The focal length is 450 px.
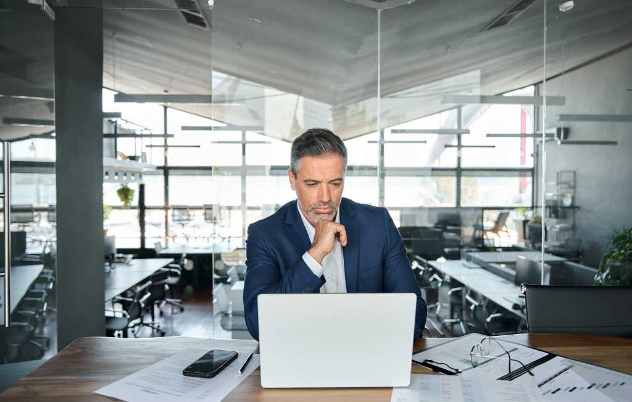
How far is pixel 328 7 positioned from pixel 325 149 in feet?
8.30

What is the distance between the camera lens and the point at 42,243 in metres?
3.75

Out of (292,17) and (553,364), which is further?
(292,17)

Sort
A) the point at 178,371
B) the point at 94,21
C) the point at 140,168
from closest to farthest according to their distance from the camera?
1. the point at 178,371
2. the point at 94,21
3. the point at 140,168

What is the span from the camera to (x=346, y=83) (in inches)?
153

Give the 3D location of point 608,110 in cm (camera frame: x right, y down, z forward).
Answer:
(248, -76, 384)

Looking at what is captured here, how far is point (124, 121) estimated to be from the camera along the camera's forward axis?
8.48 m

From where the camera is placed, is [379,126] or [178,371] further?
[379,126]

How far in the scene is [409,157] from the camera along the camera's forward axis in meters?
3.93

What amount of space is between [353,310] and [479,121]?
329cm

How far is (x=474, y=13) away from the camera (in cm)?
388

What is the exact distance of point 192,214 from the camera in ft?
32.0

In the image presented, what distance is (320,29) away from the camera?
382 cm

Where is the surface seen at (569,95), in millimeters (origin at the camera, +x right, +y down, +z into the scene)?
(2146, -894, 3836)

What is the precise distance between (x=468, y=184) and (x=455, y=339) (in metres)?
2.53

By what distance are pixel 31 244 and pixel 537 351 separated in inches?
145

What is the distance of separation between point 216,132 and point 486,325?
2837 millimetres

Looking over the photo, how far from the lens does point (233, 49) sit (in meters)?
3.61

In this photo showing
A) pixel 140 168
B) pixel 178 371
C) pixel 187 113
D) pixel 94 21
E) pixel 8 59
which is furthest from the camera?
pixel 187 113

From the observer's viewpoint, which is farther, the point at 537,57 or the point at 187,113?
the point at 187,113

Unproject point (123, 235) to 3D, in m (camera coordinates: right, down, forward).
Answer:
(-4.08, 0.73, 9.62)

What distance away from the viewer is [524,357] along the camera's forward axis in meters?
1.42

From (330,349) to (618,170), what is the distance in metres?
3.69
